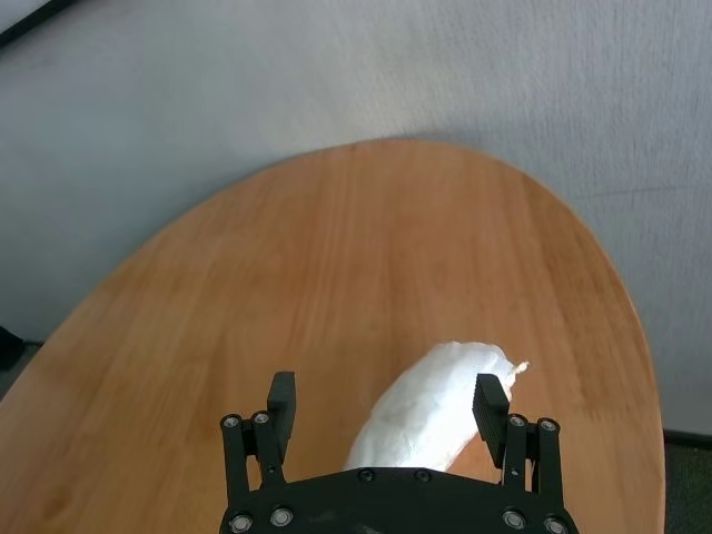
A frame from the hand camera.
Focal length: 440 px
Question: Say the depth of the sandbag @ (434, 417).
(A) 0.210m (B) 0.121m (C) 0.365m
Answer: (A) 0.210m

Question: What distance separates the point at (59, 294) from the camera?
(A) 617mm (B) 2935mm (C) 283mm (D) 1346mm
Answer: (D) 1346mm

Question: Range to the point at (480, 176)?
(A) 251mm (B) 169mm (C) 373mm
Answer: (C) 373mm

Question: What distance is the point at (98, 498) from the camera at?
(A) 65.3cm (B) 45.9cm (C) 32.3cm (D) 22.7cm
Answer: (C) 32.3cm

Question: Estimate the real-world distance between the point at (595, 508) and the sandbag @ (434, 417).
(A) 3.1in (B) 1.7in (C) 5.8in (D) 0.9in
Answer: (A) 3.1in

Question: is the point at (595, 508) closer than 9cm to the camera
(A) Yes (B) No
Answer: (B) No

